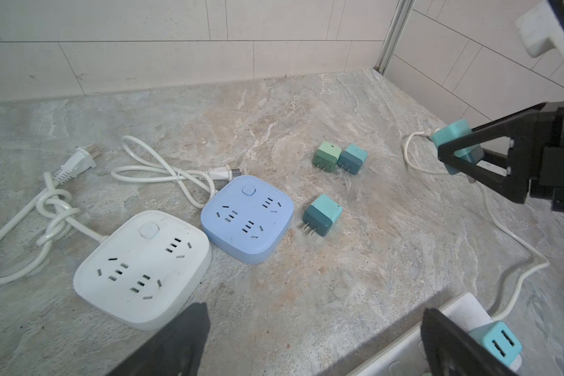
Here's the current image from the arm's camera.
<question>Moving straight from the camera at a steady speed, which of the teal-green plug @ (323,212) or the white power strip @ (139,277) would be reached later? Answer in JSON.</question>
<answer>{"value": "the teal-green plug"}</answer>
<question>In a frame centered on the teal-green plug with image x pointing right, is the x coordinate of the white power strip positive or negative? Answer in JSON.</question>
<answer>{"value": "negative"}</answer>
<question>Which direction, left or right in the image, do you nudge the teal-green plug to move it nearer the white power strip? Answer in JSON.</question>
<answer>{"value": "left"}</answer>
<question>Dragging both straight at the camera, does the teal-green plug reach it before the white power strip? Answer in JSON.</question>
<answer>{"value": "no"}</answer>
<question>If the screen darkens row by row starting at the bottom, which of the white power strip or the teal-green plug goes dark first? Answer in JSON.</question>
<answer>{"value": "the white power strip"}</answer>
